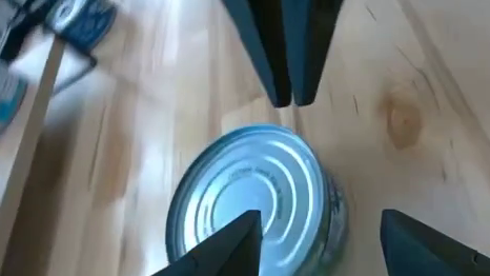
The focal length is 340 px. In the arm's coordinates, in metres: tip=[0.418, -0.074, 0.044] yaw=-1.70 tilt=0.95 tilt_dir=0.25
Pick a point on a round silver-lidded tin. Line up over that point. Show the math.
Round silver-lidded tin: pixel (258, 173)
Where the gripper would land: (370, 261)
Offset right in the picture ~ -0.039 m
Offset up in the picture ~ 0.037 m
Picture right, in the arm's axes = (cos(yaw), sin(yaw)) = (cos(-1.70), sin(-1.70)) = (-0.129, -0.992)
Picture up, in the arm's axes = (-sin(yaw), cos(yaw)) = (0.992, -0.129)
Move = offset right * picture right + offset up * picture up = -0.039 * (-0.129, -0.992) + 0.037 * (0.992, -0.129) = (0.042, 0.034) m
Goal = tip + move = (0.418, -0.074) + (0.042, 0.034) = (0.460, -0.040) m
Distance to move = sqrt(0.042**2 + 0.034**2) = 0.054 m
Already lined up (within 0.02 m)? 0.054 >= 0.02, so no
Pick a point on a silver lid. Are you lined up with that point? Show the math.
Silver lid: pixel (64, 13)
Where the gripper would land: (370, 261)
Offset right in the picture ~ -0.303 m
Offset up in the picture ~ 0.299 m
Picture right, in the arm's axes = (cos(yaw), sin(yaw)) = (cos(-1.70), sin(-1.70)) = (-0.129, -0.992)
Picture up, in the arm's axes = (-sin(yaw), cos(yaw)) = (0.992, -0.129)
Move = offset right * picture right + offset up * picture up = -0.303 * (-0.129, -0.992) + 0.299 * (0.992, -0.129) = (0.336, 0.262) m
Goal = tip + move = (0.418, -0.074) + (0.336, 0.262) = (0.754, 0.188) m
Distance to move = sqrt(0.336**2 + 0.262**2) = 0.426 m
Lined up (within 0.02 m)? 0.426 >= 0.02, so no
